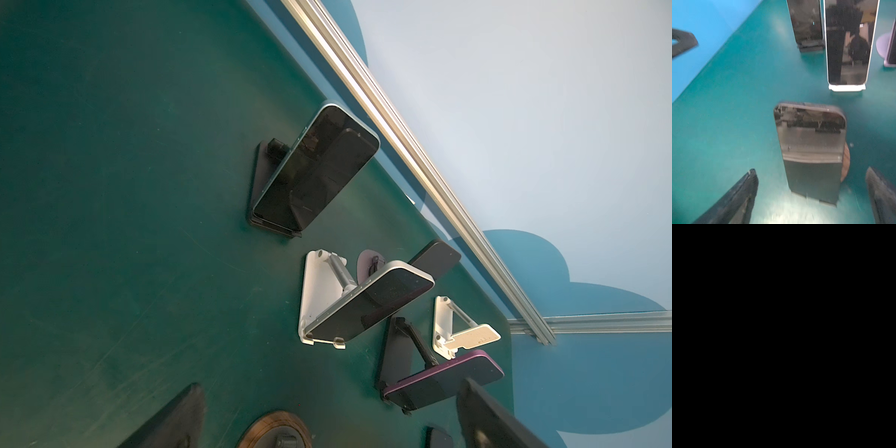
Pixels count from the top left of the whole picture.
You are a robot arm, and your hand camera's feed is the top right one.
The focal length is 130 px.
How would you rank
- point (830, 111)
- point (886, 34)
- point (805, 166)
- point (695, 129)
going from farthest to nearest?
point (695, 129)
point (886, 34)
point (805, 166)
point (830, 111)

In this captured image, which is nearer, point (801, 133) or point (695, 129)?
point (801, 133)

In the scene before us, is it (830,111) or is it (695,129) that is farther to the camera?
(695,129)

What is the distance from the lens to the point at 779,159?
0.245 metres

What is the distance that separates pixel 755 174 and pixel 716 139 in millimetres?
250

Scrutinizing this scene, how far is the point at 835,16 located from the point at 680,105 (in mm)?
459

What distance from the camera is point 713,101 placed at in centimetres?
38.1

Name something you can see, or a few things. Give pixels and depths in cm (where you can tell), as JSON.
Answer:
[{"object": "round wooden stand", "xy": [846, 164]}, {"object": "silver phone", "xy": [848, 42], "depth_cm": 17.7}, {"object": "upright dark phone", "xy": [809, 147], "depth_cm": 13.6}]

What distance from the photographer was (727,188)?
0.871 ft

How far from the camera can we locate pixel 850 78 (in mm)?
213

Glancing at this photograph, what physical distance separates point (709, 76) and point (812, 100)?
1.121 feet

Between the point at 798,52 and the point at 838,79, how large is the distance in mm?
158

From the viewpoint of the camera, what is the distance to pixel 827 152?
0.129m

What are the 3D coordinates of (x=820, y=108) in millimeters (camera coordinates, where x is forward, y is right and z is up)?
(107, 33, 3)

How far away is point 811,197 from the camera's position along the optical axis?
198 mm

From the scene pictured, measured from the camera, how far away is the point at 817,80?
276 millimetres

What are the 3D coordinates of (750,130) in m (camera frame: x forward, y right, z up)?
(0.296, -0.069, -0.037)

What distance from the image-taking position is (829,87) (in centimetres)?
24.4
